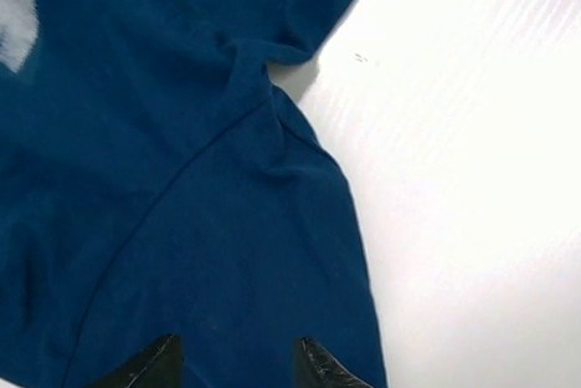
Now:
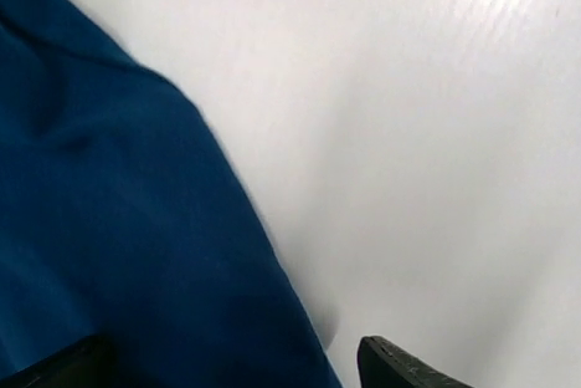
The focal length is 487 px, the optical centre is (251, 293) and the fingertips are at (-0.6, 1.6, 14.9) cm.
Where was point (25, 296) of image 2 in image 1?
[205, 268]
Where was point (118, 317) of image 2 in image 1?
[260, 295]
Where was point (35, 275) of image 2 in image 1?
[219, 254]
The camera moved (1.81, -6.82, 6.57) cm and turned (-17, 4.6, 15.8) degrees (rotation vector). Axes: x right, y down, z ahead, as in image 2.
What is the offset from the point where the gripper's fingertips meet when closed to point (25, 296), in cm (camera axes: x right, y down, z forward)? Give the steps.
In image 1: (205, 268)
Lens distortion: small
With the camera's turn undone = (205, 268) rotated by (17, -4.6, -15.8) degrees = (135, 138)
Disparity in y = 138 - 296 = -158 px
Pixels from centre = 138 - 293 = -155 px
Depth = (focal length * move down - pixels from centre * move ahead) / disparity = (487 * (-6.82) - (-155) * 6.57) / (-158) = (-3321.34 - (-1018.35)) / (-158) = -2302.99 / (-158) = 14.6 cm
Right of the camera = (x - centre x) * depth / focal length = (25 - 251) * 14.6 / 487 = -6.8 cm
Down from the camera = (y - centre y) * depth / focal length = (296 - 293) * 14.6 / 487 = 0.1 cm
From the fingertips = (right, down, depth) - fingertips = (-6.8, 0.1, 14.6) - (-0.6, 1.6, 14.9) = (-6.2, -1.5, -0.3) cm
Would the fingertips close on that exact spot? no
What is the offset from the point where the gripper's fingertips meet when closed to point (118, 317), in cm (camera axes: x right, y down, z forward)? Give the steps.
In image 1: (260, 295)
Lens distortion: small
With the camera's turn undone = (260, 295) rotated by (17, -4.6, -15.8) degrees = (200, 151)
Disparity in y = 151 - 317 = -166 px
Pixels from centre = 151 - 293 = -142 px
Depth = (focal length * move down - pixels from centre * move ahead) / disparity = (487 * (-6.82) - (-142) * 6.57) / (-166) = (-3321.34 - (-932.94)) / (-166) = -2388.4 / (-166) = 14.4 cm
Right of the camera = (x - centre x) * depth / focal length = (118 - 251) * 14.4 / 487 = -3.9 cm
Down from the camera = (y - centre y) * depth / focal length = (317 - 293) * 14.4 / 487 = 0.7 cm
From the fingertips = (right, down, depth) - fingertips = (-3.9, 0.7, 14.4) - (-0.6, 1.6, 14.9) = (-3.3, -0.9, -0.5) cm
Would the fingertips close on that exact spot? maybe
